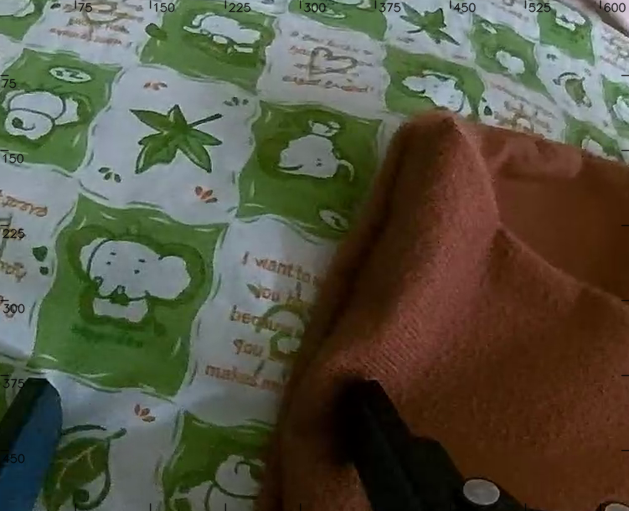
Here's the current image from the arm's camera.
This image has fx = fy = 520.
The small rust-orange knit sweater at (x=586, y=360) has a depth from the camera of 127 millimetres.
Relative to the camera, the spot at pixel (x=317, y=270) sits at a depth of 131 millimetres.
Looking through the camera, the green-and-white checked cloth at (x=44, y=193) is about 120 millimetres away.
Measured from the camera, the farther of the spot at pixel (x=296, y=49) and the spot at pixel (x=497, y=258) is the spot at pixel (x=296, y=49).
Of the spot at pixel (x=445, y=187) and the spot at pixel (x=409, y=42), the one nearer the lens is the spot at pixel (x=445, y=187).
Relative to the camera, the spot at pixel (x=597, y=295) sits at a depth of 137 millimetres.
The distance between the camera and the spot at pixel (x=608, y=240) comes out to 158 millimetres.
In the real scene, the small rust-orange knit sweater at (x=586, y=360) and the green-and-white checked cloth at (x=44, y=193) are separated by 152 millimetres, point to point.
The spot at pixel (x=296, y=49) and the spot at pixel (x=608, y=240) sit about 126 millimetres from each other.
